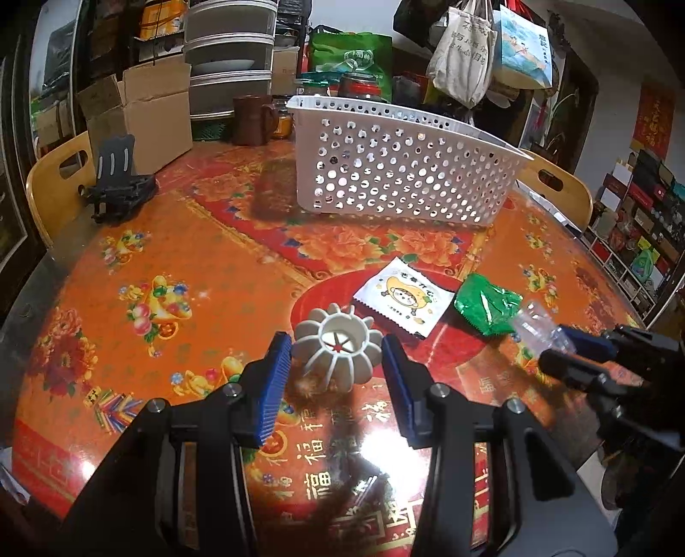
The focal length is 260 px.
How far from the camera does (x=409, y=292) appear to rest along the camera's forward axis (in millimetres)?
202

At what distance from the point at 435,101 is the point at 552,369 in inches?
49.28

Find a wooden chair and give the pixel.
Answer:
[56, 184]

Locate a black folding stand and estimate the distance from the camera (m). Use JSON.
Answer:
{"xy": [120, 184], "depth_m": 0.235}

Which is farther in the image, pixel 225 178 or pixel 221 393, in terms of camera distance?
pixel 225 178

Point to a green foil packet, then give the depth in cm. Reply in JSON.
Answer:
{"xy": [488, 304], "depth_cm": 19.7}

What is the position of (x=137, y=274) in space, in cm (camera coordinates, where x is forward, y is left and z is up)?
(19.7, 18.3, -0.2)

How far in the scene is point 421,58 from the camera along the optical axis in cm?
100.3

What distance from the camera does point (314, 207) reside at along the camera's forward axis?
27.7 centimetres

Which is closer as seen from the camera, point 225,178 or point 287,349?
point 287,349

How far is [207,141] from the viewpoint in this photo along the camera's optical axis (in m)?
0.526

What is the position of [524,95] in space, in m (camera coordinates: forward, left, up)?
(0.755, -0.856, 0.800)

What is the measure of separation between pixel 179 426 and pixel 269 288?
0.491 feet

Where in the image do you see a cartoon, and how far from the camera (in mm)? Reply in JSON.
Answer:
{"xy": [405, 298], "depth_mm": 197}

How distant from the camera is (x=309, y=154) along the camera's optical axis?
0.761ft

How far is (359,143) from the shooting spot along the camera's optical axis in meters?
0.223

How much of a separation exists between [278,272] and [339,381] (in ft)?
0.431

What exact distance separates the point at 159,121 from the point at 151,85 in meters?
0.073

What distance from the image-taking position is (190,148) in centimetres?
46.8

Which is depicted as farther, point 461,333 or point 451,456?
point 461,333

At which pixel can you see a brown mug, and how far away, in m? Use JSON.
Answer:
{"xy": [253, 118], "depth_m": 0.465}

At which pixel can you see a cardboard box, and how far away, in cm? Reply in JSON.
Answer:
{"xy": [141, 112], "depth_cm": 27.1}

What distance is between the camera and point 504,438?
0.053 meters
